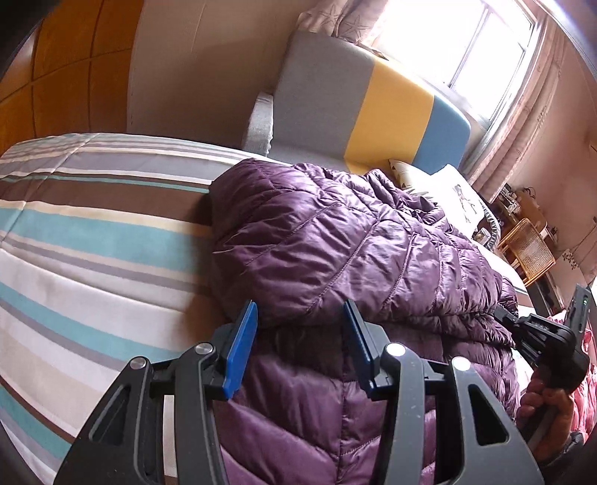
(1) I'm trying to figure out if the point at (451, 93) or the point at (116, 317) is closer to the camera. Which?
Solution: The point at (116, 317)
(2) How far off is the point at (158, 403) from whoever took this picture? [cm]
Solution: Approx. 6.0 cm
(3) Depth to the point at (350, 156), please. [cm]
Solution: Approx. 95.7 cm
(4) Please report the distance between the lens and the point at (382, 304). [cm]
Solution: Approx. 13.5 cm
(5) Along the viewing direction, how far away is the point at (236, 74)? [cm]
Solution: Approx. 91.4 cm
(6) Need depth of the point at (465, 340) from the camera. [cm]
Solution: Approx. 21.3 cm
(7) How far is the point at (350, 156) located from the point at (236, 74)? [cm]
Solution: Approx. 75.5 cm
